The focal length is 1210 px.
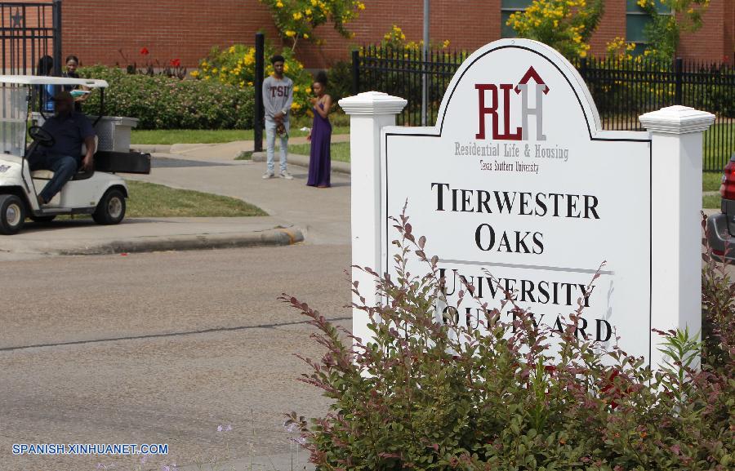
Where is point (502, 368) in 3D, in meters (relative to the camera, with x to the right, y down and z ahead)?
(0.53, 0.52, 4.71)

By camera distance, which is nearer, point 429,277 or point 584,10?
point 429,277

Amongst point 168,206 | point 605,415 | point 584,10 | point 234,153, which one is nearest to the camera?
point 605,415

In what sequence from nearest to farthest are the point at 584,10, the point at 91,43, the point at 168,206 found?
the point at 168,206
the point at 91,43
the point at 584,10

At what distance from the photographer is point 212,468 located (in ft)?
18.2

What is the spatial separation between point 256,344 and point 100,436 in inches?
102

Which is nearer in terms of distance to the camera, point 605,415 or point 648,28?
point 605,415

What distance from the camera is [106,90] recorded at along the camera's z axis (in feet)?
94.2

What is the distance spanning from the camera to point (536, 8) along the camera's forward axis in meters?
36.1

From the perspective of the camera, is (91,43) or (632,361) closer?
(632,361)

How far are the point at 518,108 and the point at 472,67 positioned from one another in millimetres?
300

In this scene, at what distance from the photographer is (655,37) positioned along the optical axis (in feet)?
134

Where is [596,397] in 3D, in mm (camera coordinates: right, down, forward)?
(893, 630, 4730)

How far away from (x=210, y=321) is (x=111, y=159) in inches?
242

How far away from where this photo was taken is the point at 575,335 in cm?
499

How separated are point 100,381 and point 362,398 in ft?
10.8

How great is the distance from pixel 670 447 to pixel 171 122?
26125mm

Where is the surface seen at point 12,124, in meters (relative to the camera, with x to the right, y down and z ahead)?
(-4.25, -1.33, 14.53)

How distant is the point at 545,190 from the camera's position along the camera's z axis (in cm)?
507

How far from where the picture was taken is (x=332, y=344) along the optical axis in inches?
200

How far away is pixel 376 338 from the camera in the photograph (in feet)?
16.7

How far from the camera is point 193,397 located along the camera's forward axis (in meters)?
7.37

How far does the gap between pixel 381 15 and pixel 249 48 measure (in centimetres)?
578
